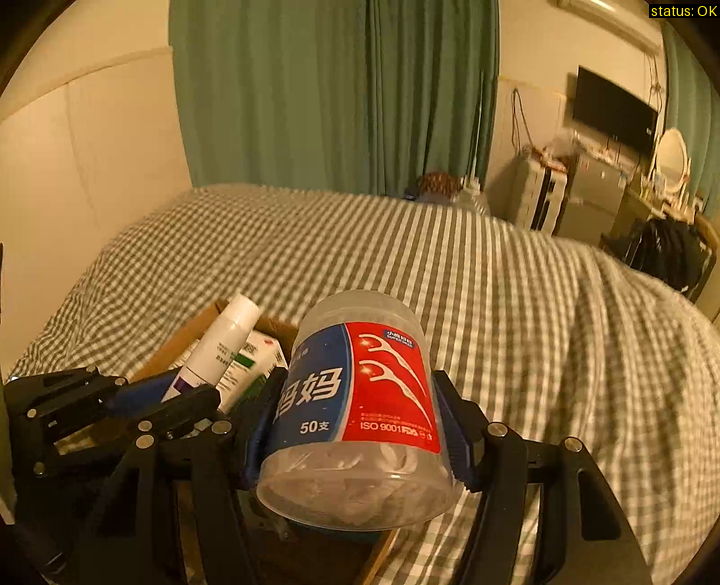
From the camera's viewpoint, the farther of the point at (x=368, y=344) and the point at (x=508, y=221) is the point at (x=508, y=221).
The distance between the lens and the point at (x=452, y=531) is sixteen centimetres.
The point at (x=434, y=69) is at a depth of one hundred forty-one centimetres.
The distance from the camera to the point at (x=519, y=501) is five centimetres.
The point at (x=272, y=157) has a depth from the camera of one hundred one centimetres.
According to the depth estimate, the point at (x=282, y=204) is fifty-five centimetres from the camera.
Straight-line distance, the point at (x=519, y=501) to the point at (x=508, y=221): one hundred ninety-six centimetres.
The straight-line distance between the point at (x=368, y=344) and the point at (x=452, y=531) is nineteen centimetres.
